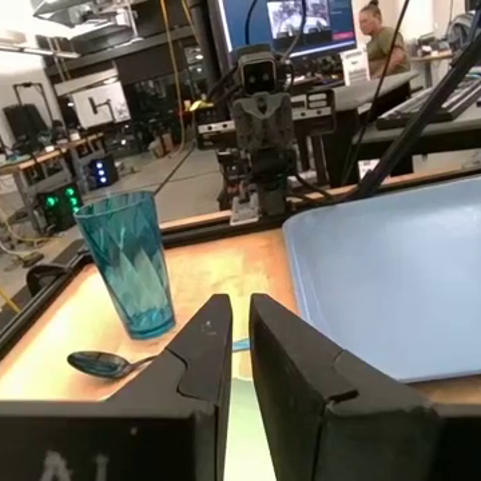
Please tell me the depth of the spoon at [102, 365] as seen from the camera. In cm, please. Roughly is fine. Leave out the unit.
44
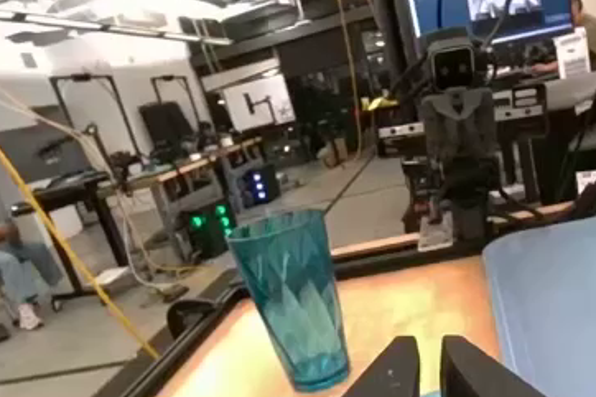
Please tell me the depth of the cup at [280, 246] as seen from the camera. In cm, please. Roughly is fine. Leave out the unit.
44
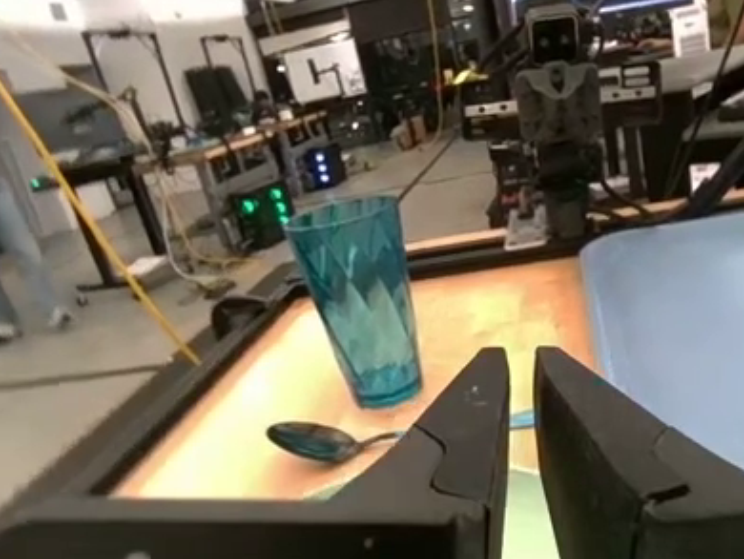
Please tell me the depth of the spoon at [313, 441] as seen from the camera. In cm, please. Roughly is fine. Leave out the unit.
43
